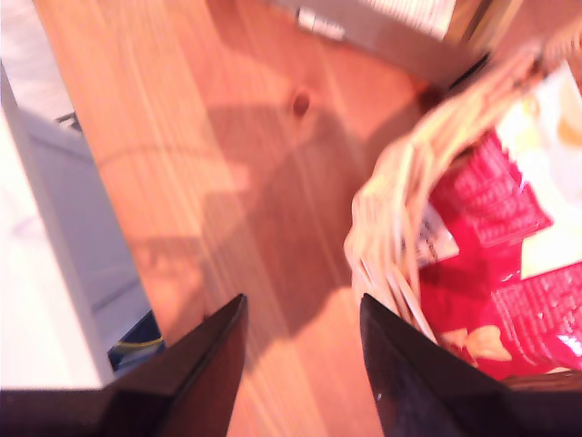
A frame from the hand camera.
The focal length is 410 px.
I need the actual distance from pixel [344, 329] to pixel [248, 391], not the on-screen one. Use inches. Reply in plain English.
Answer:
The vector from pixel [344, 329] to pixel [248, 391] has a length of 3.2 inches.
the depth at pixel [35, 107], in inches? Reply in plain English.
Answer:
In camera coordinates, pixel [35, 107] has a depth of 11.5 inches.
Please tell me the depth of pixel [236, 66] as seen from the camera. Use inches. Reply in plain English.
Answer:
Seen from the camera, pixel [236, 66] lies at a depth of 11.2 inches.
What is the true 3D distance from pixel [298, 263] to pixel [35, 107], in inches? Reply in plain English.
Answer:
Pixel [298, 263] and pixel [35, 107] are 8.5 inches apart.
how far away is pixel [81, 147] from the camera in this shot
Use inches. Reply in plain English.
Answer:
Pixel [81, 147] has a depth from the camera of 11.6 inches.
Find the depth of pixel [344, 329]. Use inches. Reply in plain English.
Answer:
Relative to the camera, pixel [344, 329] sits at a depth of 11.5 inches.
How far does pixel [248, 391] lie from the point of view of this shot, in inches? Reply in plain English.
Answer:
The distance between the lens and pixel [248, 391] is 11.6 inches.
